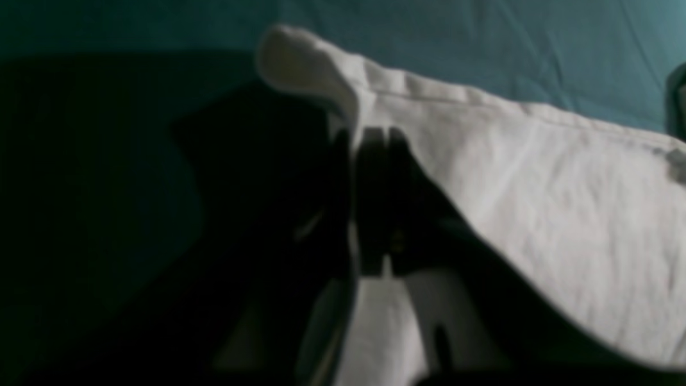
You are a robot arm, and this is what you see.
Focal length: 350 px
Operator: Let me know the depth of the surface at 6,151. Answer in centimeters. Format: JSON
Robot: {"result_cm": 8.7}
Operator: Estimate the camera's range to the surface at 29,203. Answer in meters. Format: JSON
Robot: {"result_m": 0.088}
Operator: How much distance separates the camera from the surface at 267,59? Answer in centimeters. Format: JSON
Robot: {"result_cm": 11.4}
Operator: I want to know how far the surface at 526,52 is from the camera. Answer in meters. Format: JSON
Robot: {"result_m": 0.183}
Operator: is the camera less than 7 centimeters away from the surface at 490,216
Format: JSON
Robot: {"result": false}
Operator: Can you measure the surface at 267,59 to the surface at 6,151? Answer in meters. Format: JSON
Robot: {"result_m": 0.070}
